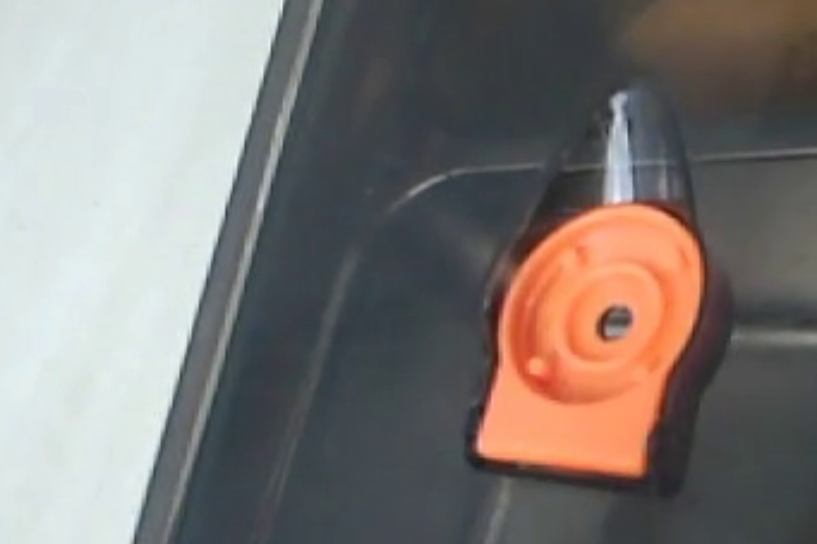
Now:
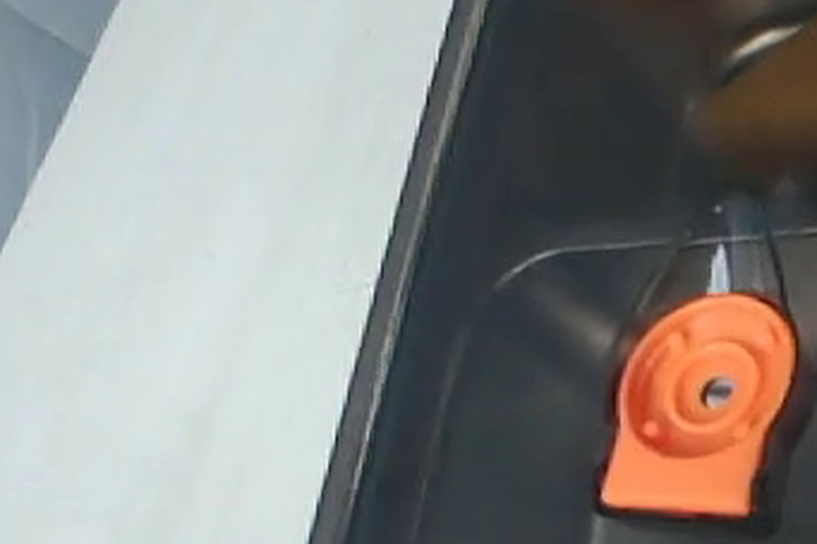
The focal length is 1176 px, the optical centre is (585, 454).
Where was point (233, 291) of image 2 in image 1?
[120, 238]
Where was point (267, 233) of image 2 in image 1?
[158, 176]
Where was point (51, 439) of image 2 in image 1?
out of view
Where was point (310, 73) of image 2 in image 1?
[212, 4]
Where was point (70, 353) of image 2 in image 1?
out of view
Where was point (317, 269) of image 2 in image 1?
[210, 215]
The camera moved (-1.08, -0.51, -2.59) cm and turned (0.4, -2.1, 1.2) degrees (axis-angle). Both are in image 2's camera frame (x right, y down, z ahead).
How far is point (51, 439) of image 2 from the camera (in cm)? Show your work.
Match in image 1: out of view, so can't triangulate
Depth by eye ~ 38.7 cm
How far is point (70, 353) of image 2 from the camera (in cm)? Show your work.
Match in image 1: out of view, so can't triangulate
Depth by eye ~ 39.9 cm
